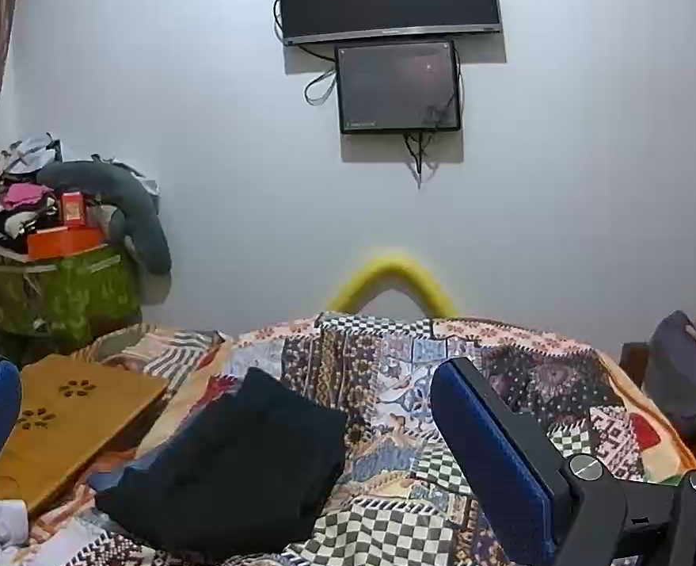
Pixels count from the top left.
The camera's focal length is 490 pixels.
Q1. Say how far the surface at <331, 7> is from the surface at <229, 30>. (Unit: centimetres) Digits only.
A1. 40

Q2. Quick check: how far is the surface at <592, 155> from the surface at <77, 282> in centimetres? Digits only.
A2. 181

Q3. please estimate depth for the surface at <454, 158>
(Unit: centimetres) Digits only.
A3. 158

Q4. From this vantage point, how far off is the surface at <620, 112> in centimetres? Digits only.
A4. 143

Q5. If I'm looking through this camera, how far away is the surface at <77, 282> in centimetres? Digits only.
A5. 147

